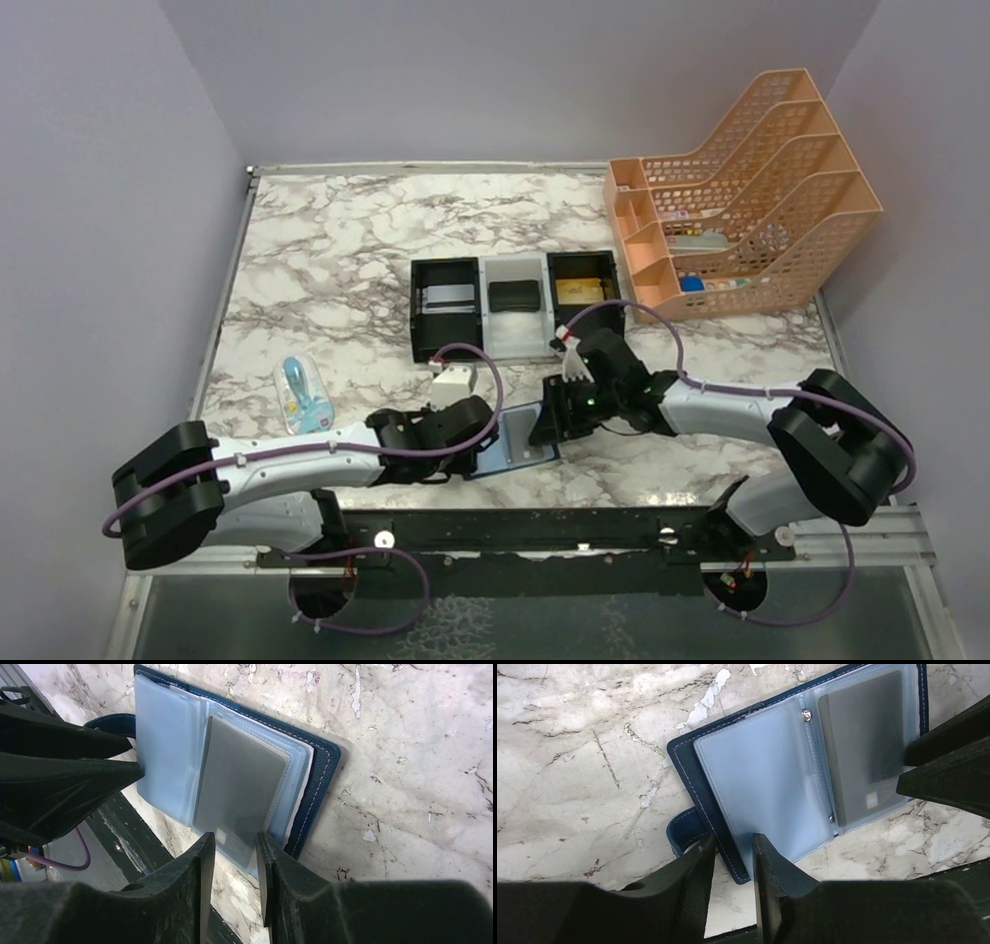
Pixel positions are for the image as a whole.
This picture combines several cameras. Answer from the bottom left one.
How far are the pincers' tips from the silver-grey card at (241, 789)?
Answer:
0.028 m
